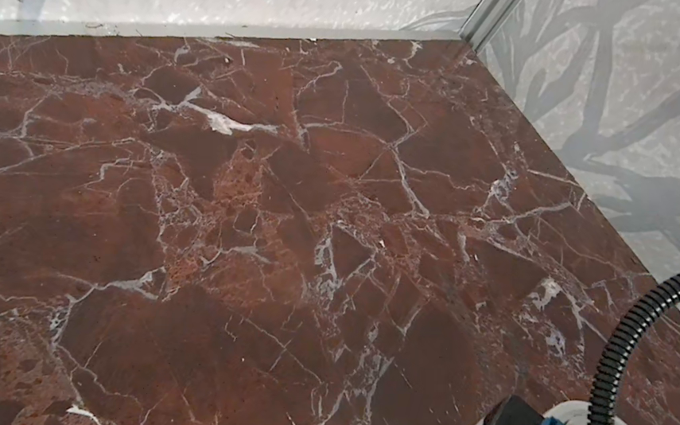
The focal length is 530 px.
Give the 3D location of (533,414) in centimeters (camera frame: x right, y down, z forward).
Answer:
(8.5, 8.5, 25.0)

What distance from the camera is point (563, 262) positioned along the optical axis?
568mm

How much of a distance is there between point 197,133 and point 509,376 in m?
0.309

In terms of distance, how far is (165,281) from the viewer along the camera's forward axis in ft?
1.119

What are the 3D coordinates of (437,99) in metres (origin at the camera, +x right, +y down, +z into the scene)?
(0.109, -0.122, 0.632)

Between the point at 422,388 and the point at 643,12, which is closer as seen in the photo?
the point at 422,388

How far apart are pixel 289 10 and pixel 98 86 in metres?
0.260

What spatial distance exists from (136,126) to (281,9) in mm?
254

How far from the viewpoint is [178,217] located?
1.224 feet

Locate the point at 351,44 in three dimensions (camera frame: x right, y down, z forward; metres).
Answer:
(0.011, -0.180, 0.616)

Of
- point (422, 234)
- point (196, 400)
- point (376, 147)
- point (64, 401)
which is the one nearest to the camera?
point (64, 401)

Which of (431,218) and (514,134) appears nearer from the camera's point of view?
(431,218)

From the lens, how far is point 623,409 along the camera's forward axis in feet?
1.588

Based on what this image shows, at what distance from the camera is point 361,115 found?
54.6cm

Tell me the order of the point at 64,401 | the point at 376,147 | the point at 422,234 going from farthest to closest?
the point at 376,147
the point at 422,234
the point at 64,401

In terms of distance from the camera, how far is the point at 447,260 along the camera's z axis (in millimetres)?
484

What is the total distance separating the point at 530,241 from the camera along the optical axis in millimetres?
560

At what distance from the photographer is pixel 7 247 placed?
0.303 m

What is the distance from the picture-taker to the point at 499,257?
0.523 m

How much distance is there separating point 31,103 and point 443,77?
46.6cm

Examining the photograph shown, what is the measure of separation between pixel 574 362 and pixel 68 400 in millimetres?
409

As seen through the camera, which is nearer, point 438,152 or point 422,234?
point 422,234

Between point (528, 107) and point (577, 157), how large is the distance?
0.095 metres
